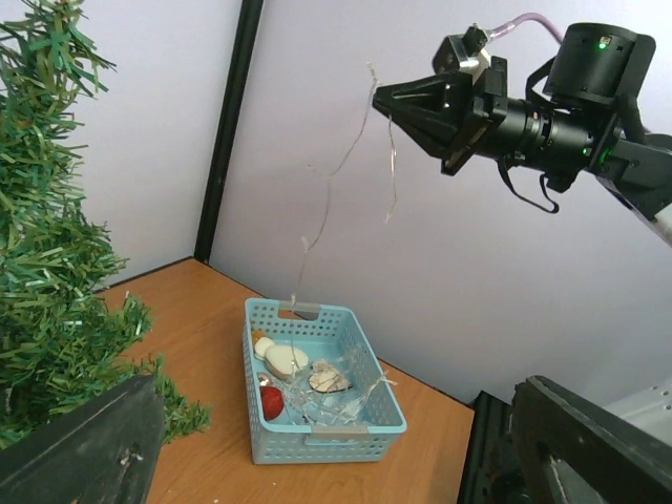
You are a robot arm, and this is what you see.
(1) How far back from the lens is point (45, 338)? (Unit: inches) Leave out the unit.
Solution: 7.6
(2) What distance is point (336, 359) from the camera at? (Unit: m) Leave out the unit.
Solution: 0.782
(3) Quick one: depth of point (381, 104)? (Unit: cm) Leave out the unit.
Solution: 37.1
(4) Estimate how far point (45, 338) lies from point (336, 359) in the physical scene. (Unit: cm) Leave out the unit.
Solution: 62.6
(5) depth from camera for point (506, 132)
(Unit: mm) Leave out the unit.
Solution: 359
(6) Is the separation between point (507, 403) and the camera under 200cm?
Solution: Yes
